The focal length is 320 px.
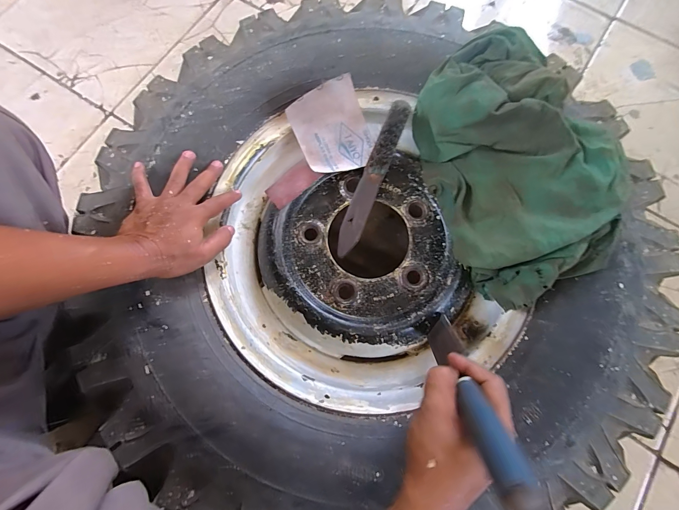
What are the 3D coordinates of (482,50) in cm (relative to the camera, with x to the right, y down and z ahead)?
(18.1, -25.9, 40.4)

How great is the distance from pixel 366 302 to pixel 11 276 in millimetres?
345

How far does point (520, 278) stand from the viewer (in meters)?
0.387

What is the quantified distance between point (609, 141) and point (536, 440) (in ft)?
1.150

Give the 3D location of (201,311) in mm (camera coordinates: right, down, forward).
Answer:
(-172, 70, 398)

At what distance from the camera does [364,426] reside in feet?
1.204

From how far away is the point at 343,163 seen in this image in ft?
1.513

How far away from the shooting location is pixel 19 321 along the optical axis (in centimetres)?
30.8

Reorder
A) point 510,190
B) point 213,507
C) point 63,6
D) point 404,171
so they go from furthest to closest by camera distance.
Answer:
point 63,6 > point 404,171 > point 510,190 > point 213,507

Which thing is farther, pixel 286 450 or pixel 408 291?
pixel 408 291

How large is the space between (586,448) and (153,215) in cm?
54.8

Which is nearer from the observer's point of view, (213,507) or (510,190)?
(213,507)

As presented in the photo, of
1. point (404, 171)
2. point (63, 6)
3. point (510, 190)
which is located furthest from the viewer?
point (63, 6)

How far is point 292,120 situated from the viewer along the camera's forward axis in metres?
0.445

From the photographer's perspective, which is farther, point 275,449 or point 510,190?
point 510,190

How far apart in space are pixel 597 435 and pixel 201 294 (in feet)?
1.576

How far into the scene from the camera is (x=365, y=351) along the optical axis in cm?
41.6

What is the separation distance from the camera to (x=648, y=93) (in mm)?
688

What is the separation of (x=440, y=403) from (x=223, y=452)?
0.238 m

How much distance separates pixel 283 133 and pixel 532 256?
37.4cm

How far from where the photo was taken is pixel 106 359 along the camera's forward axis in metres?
0.377

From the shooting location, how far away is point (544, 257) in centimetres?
37.8

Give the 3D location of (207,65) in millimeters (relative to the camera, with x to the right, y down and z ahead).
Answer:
(-192, -275, 465)
